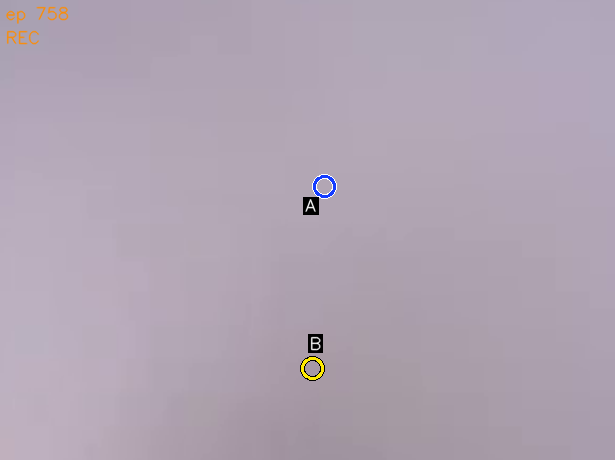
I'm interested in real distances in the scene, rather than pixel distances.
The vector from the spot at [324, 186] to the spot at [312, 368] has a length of 6.1 centimeters.
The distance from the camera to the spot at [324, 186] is 28.4 centimeters.
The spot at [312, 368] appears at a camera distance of 26.9 centimeters.
